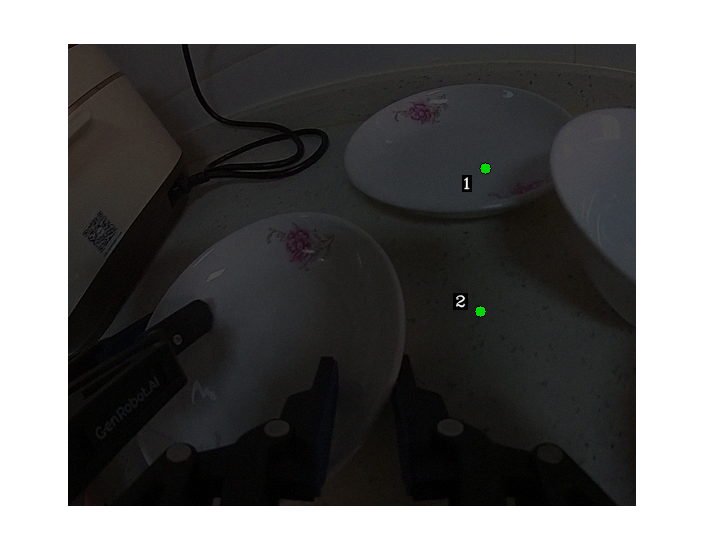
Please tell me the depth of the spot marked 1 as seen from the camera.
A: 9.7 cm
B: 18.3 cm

B: 18.3 cm

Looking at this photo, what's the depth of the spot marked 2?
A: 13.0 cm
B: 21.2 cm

A: 13.0 cm

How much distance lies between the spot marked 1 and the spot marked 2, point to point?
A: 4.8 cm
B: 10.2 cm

B: 10.2 cm

